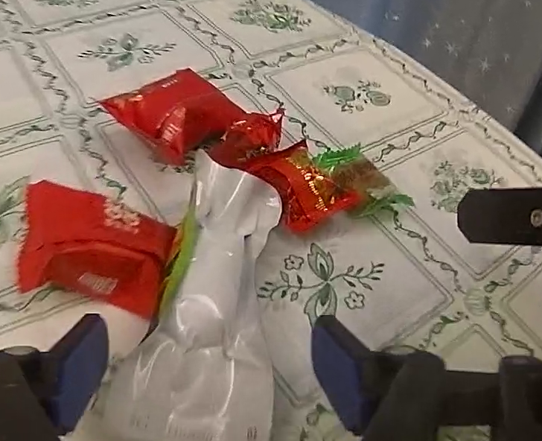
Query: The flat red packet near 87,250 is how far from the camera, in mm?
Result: 177 mm
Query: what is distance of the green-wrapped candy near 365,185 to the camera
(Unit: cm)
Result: 24.0 cm
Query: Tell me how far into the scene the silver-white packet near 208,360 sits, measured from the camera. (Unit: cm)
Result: 17.4 cm
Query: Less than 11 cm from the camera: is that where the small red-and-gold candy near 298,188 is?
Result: No
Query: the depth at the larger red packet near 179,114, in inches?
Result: 9.2 in
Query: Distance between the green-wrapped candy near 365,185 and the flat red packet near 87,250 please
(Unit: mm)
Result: 122 mm
